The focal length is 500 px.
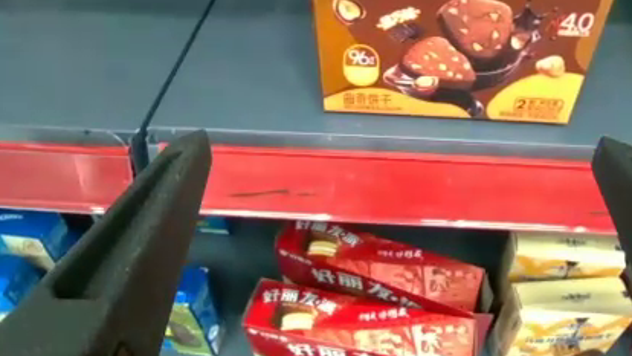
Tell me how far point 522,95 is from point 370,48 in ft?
0.298

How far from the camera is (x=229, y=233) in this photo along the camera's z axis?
76.5cm

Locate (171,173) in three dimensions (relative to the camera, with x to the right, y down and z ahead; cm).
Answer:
(-2.9, -0.1, 10.6)

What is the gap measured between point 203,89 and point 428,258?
368 mm

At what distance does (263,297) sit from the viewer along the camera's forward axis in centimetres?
57.3

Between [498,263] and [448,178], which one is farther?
[498,263]

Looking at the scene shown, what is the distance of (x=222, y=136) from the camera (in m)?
0.291

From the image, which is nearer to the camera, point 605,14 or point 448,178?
point 605,14

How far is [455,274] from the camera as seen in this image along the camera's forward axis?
0.569 m

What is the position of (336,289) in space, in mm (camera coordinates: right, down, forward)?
(27, 138, 619)

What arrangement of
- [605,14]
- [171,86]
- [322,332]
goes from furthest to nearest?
[322,332] → [171,86] → [605,14]

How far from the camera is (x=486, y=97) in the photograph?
0.271 m

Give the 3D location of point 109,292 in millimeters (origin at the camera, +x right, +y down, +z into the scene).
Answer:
(-31, 17, 80)

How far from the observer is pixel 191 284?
1.961 feet

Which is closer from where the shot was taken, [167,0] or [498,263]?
[167,0]

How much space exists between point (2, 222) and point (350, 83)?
0.560 m

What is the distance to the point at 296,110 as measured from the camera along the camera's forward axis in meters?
0.297

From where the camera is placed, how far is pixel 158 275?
0.309 feet

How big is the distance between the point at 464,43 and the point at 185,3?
0.235m

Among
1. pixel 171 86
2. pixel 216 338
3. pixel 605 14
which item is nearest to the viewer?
pixel 605 14

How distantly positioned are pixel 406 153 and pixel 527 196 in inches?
2.95

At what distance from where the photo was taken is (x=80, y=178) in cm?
30.3

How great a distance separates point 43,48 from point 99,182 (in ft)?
0.404
